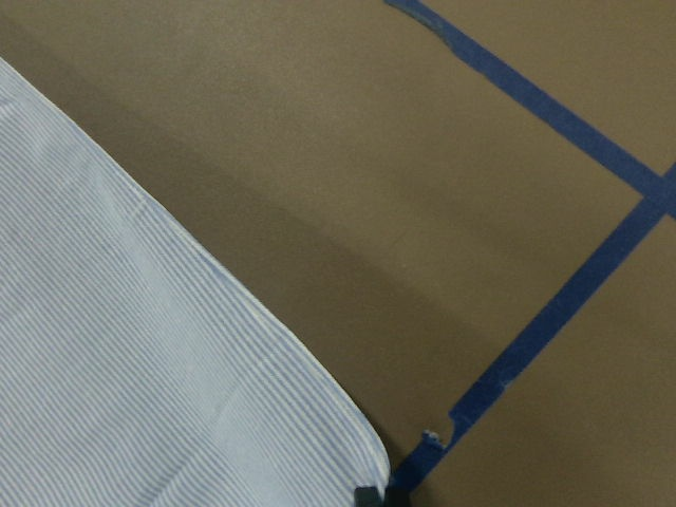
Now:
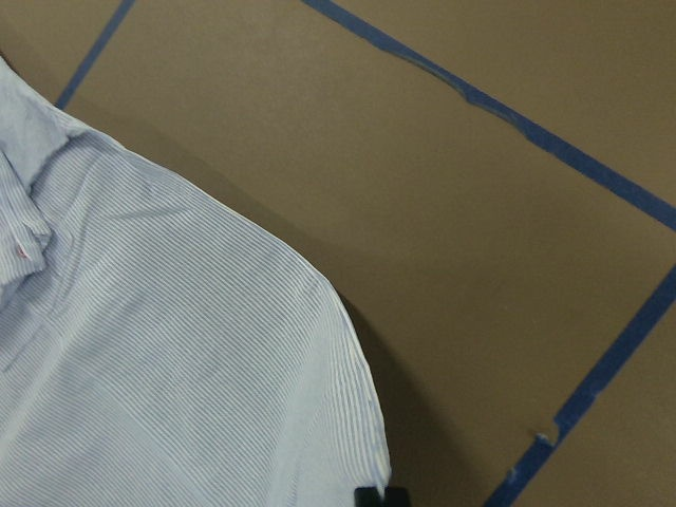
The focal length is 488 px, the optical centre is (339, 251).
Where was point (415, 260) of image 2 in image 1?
[298, 197]
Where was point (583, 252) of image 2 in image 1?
[508, 201]
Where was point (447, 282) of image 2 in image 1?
[335, 228]
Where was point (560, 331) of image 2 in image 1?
[469, 299]
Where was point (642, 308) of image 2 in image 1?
[574, 277]
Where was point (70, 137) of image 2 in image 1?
out of view
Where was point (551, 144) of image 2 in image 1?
[483, 61]
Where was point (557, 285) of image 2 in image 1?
[471, 241]
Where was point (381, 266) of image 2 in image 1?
[255, 202]
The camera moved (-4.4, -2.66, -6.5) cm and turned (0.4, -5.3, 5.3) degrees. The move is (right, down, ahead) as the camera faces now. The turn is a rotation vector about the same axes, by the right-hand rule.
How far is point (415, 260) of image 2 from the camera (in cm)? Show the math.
Match in image 1: (298, 197)
Lens distortion: small
With the camera's turn undone = (298, 197) rotated by (-0.4, 5.3, -5.3) degrees = (339, 203)
Shift in x = 339 - 415 = -76 px
Pixels from centre = 339 - 339 = 0 px
Depth = (focal length * move right - pixels from centre * move ahead) / shift = (488 * (-4.4) - 0 * (-6.5)) / (-76) = (-2147.2 - 0) / (-76) = -2147.2 / (-76) = 28.3 cm
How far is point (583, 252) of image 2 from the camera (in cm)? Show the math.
Match in image 1: (508, 201)
Lens distortion: small
With the camera's turn undone = (508, 201) rotated by (-0.4, 5.3, -5.3) degrees = (555, 185)
Shift in y = 185 - 252 = -67 px
Pixels from centre = 185 - 251 = -66 px
Depth = (focal length * move down - pixels from centre * move ahead) / shift = (488 * (-2.66) - (-66) * (-6.5)) / (-67) = (-1298.08 - 429) / (-67) = -1727.08 / (-67) = 25.8 cm
